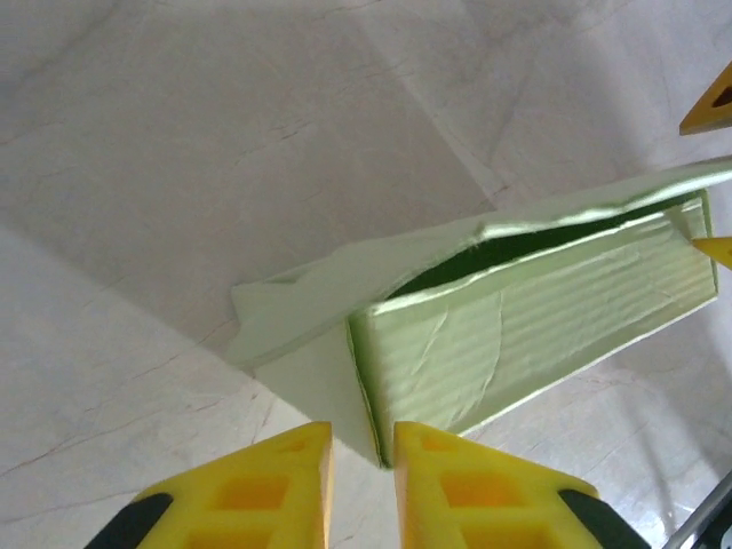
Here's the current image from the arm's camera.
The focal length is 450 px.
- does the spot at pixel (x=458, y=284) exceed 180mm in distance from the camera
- nope
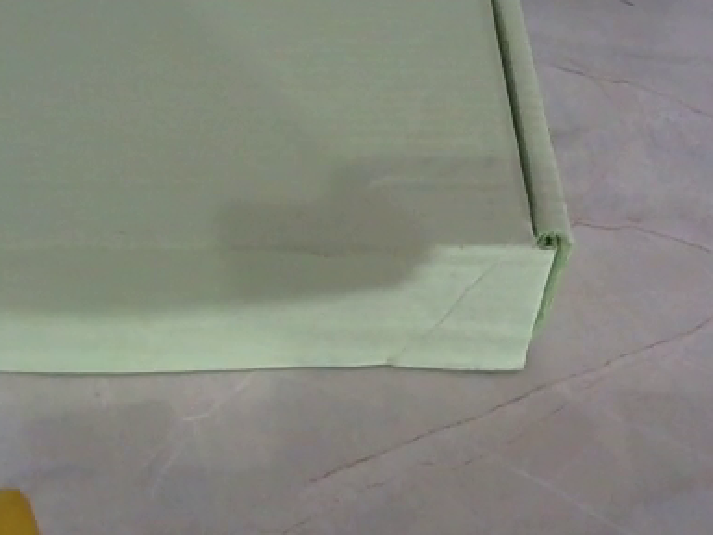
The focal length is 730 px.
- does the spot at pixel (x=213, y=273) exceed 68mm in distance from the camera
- yep
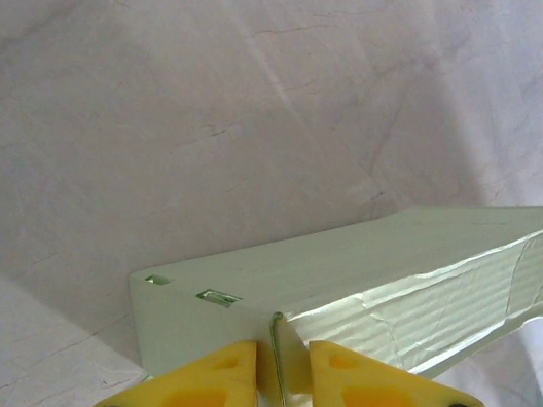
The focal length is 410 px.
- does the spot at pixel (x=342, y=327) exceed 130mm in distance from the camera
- nope
